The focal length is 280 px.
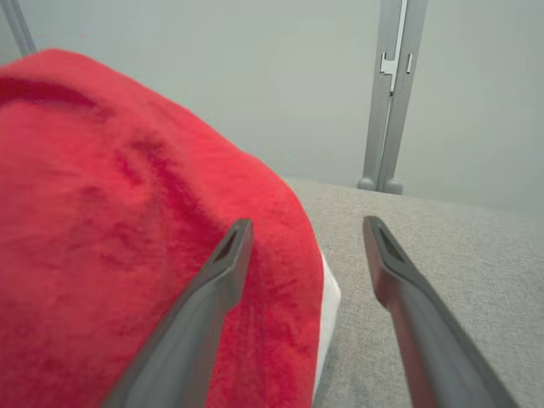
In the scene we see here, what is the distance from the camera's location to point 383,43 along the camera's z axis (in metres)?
0.481

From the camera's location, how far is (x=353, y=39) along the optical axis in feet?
1.629

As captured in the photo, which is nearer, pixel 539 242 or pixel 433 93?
pixel 539 242

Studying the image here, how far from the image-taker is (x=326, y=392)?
140 mm

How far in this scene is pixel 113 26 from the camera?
0.655 m

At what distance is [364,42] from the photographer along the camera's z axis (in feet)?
1.616

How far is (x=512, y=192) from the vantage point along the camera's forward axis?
511mm

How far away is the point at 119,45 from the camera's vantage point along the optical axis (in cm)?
67.2

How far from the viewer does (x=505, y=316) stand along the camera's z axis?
16.6cm

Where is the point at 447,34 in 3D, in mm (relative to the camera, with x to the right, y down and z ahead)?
(306, -298, 453)

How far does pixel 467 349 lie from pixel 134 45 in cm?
80.5

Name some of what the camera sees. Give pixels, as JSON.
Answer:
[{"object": "garment", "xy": [77, 226]}]

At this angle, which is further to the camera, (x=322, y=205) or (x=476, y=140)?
(x=476, y=140)

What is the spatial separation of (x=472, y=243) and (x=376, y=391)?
0.165m

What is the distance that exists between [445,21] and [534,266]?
448 millimetres

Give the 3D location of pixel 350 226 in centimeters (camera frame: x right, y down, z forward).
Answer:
(7.4, 2.2, 25.8)

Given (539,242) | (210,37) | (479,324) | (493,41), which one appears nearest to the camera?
(479,324)

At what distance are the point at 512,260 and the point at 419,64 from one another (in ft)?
1.396
